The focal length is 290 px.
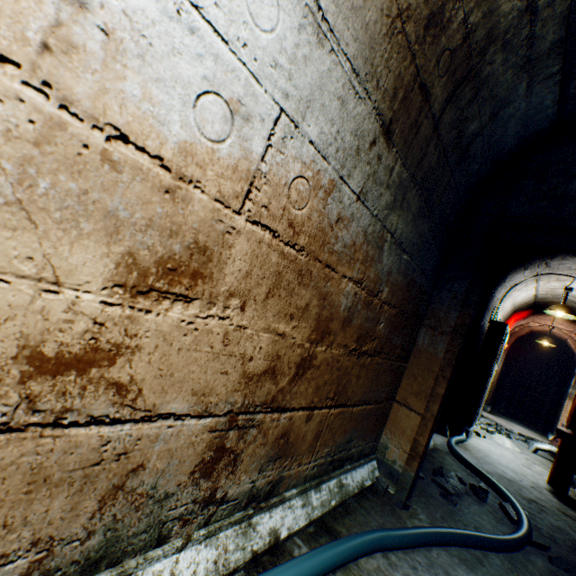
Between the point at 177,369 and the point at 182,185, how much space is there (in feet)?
1.64

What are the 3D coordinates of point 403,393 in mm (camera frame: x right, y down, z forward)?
(922, 843, 2297)

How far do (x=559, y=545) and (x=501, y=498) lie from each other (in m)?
0.46

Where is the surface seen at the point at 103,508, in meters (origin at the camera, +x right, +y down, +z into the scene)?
(-0.49, 0.59, 0.77)

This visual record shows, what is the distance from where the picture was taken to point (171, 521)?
0.95 metres

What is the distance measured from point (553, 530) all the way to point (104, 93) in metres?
4.23

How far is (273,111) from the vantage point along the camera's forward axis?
2.75 ft

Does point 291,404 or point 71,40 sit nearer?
point 71,40

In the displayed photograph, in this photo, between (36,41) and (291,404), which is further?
(291,404)

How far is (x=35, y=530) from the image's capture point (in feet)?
2.17

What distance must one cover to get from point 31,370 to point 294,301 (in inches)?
30.6

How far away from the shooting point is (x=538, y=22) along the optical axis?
1.48 meters

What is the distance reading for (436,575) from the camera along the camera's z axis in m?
1.52

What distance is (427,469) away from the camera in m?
2.85

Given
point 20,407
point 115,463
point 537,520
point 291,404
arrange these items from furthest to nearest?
point 537,520 → point 291,404 → point 115,463 → point 20,407

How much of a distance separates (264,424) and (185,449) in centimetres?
35

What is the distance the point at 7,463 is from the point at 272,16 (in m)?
1.22

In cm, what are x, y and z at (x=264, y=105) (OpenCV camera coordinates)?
(-7, -51, 81)

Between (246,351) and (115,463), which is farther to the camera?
(246,351)

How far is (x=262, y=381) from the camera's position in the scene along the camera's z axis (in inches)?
43.4

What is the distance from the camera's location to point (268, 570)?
1.08 meters

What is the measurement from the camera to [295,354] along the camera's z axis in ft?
3.98

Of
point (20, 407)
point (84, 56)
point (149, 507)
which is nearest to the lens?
point (84, 56)
